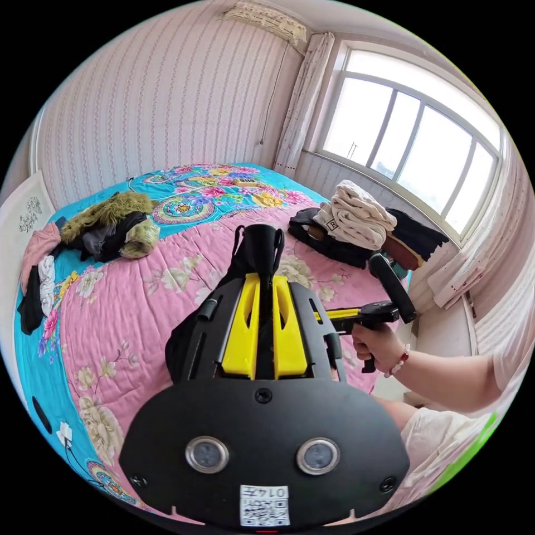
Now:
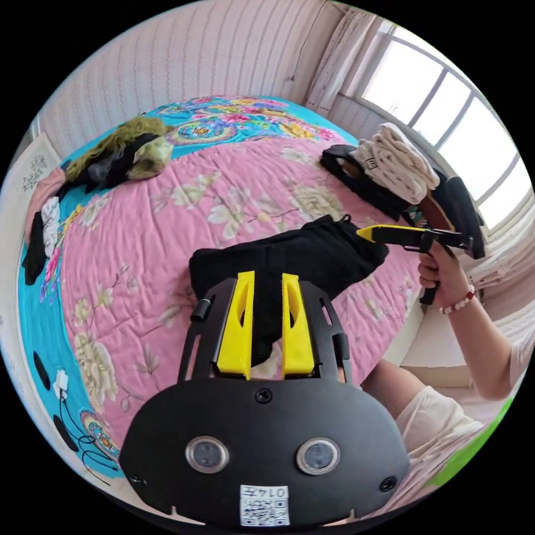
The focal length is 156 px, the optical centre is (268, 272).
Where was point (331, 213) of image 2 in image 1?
[301, 279]
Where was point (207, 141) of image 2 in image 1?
[189, 221]
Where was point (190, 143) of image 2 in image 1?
[174, 222]
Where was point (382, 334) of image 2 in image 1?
[362, 379]
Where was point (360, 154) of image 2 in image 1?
[322, 217]
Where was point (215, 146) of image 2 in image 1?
[197, 226]
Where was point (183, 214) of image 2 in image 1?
[173, 297]
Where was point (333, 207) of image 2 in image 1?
[302, 273]
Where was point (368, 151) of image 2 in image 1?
[328, 214]
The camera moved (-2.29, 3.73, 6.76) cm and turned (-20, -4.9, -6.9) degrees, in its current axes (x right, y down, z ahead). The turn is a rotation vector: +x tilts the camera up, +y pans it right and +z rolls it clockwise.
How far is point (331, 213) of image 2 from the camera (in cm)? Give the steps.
In image 1: (301, 279)
Lens distortion: too large to triangulate
Depth by eye ≈ 40.6 cm
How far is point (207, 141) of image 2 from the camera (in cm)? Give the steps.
In image 1: (189, 221)
Lens distortion: too large to triangulate
Depth by eye ≈ 43.6 cm
